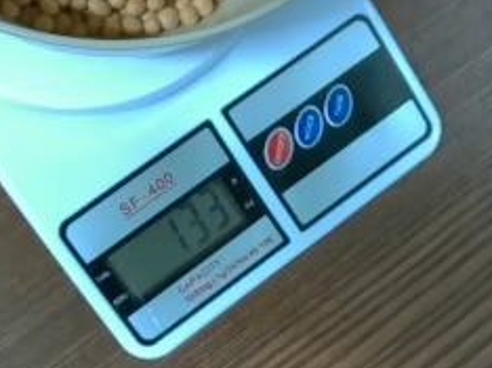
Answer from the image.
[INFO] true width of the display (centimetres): 1.9
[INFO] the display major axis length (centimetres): 5.2
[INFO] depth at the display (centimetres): 25.3
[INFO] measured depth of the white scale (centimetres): 24.9
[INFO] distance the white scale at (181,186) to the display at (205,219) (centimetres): 1.5
